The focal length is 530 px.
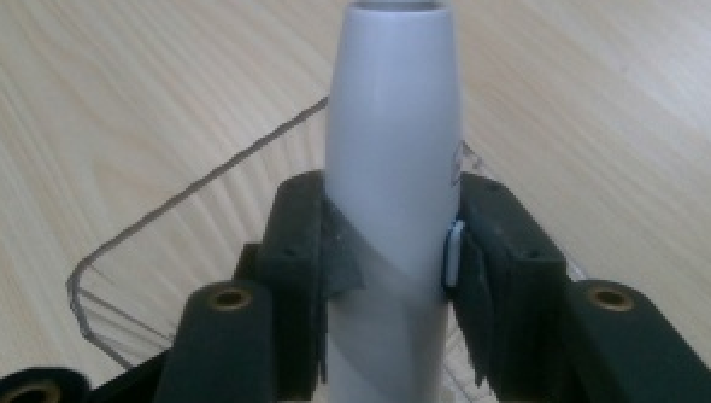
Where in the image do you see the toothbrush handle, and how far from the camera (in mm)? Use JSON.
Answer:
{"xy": [391, 167], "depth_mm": 84}

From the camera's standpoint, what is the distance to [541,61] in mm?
277

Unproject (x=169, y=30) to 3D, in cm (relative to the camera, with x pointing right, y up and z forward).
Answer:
(-10.3, 9.5, 28.3)

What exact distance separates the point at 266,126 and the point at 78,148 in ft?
0.30

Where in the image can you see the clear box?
(179, 215)

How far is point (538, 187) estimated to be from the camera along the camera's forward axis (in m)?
0.24

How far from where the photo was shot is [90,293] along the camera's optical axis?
21.9 centimetres

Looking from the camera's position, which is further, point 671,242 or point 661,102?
point 661,102

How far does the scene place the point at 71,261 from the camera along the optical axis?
0.23 meters

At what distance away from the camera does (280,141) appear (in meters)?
0.25

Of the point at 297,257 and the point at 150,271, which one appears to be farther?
the point at 150,271

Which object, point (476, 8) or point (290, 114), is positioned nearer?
point (290, 114)

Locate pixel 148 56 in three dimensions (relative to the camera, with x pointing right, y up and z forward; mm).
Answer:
(-112, 78, 275)

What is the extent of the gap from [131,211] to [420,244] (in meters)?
0.18

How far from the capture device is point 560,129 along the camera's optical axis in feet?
0.85

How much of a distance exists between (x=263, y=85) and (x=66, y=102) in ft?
0.33

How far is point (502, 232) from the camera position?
0.08 m

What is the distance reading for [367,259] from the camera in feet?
0.29

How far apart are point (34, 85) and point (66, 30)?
4.0 cm
